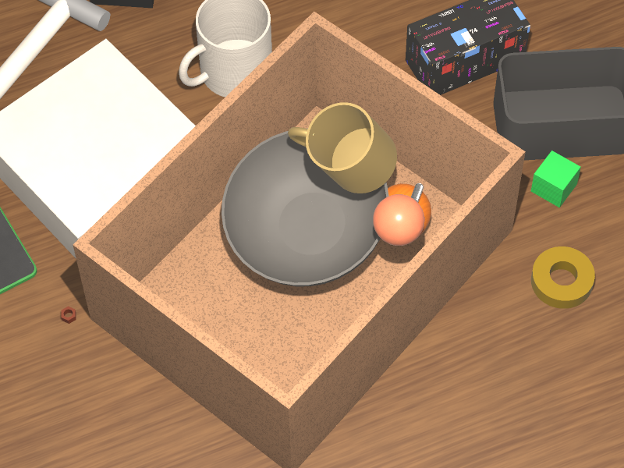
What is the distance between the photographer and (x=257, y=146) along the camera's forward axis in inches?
83.73

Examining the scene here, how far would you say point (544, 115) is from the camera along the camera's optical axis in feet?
7.36

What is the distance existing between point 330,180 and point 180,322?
1.069 feet

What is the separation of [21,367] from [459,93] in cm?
62.8

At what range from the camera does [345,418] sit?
204.5 cm

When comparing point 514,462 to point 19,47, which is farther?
point 19,47

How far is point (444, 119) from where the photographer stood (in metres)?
2.06

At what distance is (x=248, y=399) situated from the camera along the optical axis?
75.98 inches

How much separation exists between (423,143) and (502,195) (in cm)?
13.8

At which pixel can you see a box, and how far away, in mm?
(85, 140), 2150 mm

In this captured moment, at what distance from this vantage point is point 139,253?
2.08 meters

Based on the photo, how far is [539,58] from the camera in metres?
2.20

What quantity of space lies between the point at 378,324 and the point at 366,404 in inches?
5.55

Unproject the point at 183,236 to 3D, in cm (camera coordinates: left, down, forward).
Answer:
(15.0, 0.3, 215.6)

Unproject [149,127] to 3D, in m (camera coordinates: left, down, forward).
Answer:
(0.190, -0.124, 2.158)

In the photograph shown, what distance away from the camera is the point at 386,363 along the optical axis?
2.06 metres

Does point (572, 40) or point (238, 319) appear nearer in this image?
point (238, 319)
